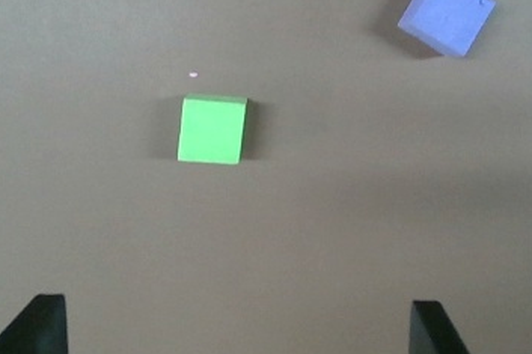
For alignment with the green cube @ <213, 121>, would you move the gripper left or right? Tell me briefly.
left
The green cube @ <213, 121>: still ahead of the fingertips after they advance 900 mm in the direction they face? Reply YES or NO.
NO
